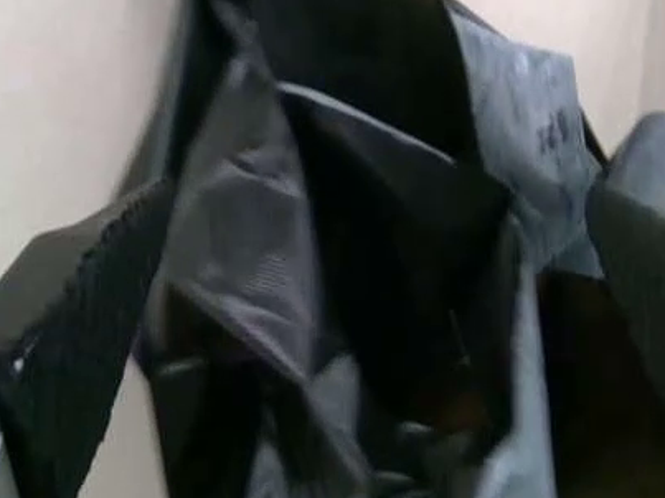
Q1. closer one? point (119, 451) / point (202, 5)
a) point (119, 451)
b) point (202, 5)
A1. b

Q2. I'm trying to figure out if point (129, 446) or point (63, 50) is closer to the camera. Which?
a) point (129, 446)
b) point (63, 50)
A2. b

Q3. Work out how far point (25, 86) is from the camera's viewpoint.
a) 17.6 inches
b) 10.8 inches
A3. b

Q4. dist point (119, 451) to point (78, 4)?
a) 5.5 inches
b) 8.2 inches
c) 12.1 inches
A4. b

